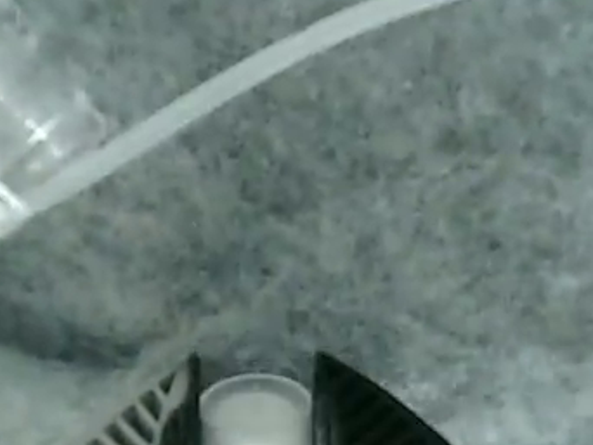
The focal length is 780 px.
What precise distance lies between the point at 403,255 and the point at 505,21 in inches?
1.38

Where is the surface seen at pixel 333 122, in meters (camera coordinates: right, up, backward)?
(0.005, 0.014, -0.111)

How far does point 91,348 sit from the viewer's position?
12.5 cm

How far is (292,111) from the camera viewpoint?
0.364 feet

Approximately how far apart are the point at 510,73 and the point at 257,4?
0.035 metres

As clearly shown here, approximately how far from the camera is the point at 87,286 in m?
0.121

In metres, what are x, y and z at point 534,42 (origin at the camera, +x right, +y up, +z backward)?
(0.032, 0.024, -0.106)

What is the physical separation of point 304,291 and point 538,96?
4.4 centimetres

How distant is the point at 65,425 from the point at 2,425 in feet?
0.035

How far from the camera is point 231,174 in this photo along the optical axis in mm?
114

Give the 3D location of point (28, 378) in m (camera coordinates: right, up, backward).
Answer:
(-0.044, -0.025, -0.127)

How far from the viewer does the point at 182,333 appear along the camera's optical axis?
123 millimetres

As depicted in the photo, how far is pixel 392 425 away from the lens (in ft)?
0.359

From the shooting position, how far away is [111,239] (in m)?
0.119

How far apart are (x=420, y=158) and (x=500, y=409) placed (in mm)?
44

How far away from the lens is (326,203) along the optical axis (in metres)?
0.115

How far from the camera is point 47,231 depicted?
0.119 m
